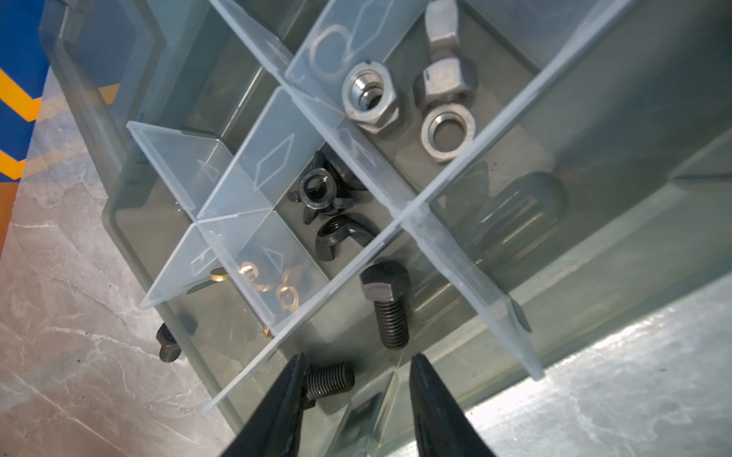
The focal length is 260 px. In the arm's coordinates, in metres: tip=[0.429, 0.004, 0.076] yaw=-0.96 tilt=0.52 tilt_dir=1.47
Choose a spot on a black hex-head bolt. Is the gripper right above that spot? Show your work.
Black hex-head bolt: at (384, 278)
Spot straight below the gripper: (387, 316)
Error right in the picture: about 0.001 m
Error up in the picture: about 0.020 m
Picture right, in the arm's axes = (cos(yaw), sin(yaw)) = (cos(-0.96), sin(-0.96)) = (0.574, -0.819)
Picture up, in the arm's axes = (-sin(yaw), cos(yaw)) = (0.819, 0.574)
Move = error right * picture right + error up * picture up = 0.001 * (0.574, -0.819) + 0.020 * (0.819, 0.574) = (0.017, 0.011) m
Goal = tip + move = (0.429, 0.004) + (0.017, 0.011) = (0.446, 0.015) m
Distance to move = sqrt(0.017^2 + 0.011^2) = 0.02025 m
Lined up (within 0.02 m)? 0.02025 >= 0.02, so no
